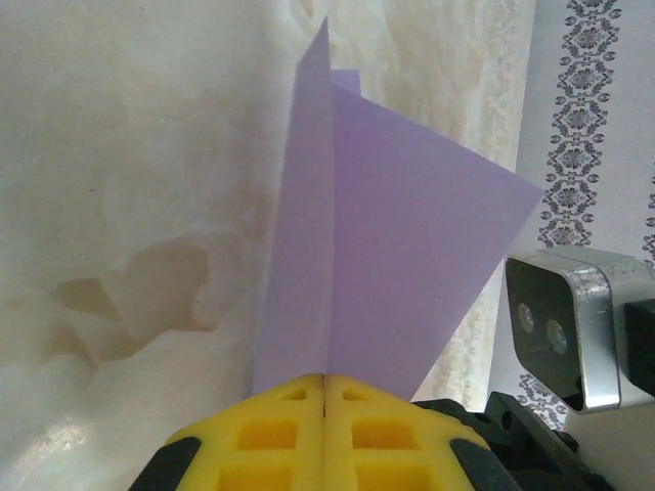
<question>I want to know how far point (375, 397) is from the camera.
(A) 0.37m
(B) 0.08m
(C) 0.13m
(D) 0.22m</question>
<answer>(B) 0.08m</answer>
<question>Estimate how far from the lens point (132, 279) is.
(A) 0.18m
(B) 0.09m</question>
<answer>(B) 0.09m</answer>
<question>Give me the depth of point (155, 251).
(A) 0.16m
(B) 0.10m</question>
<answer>(B) 0.10m</answer>
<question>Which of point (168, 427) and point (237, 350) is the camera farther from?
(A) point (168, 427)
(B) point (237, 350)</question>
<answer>(B) point (237, 350)</answer>
